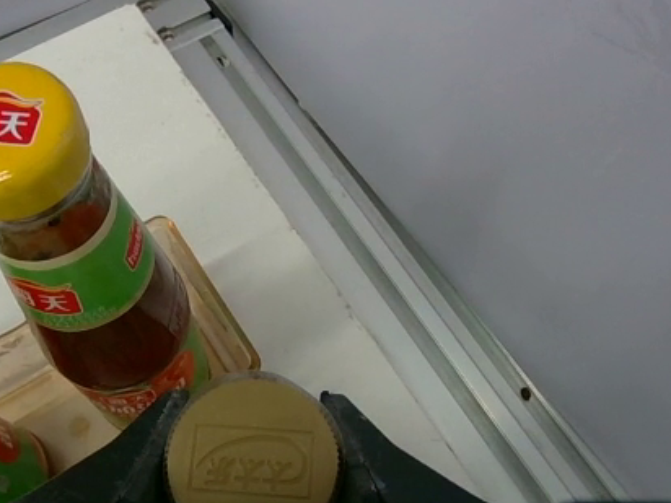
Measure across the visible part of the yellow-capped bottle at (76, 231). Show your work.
Actual span ≈ 3.4 cm
Endpoints: (5, 274), (126, 203)
Span in the image = √((126 - 5)² + (274 - 203)²) = 140 px
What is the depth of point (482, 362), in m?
0.338
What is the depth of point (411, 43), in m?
0.288
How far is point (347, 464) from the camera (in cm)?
10.2
